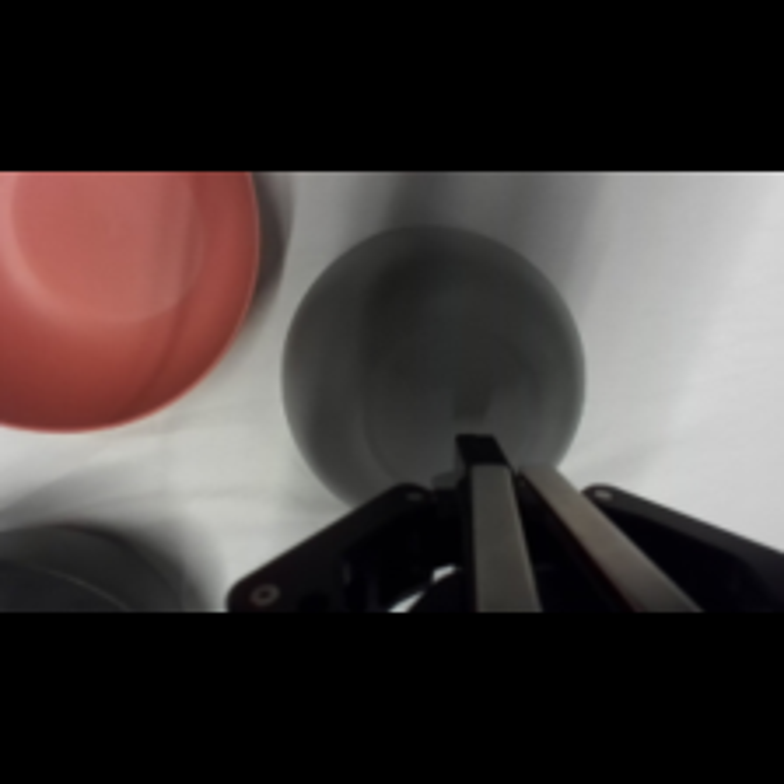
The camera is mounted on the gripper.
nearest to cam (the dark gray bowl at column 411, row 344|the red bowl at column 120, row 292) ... the dark gray bowl
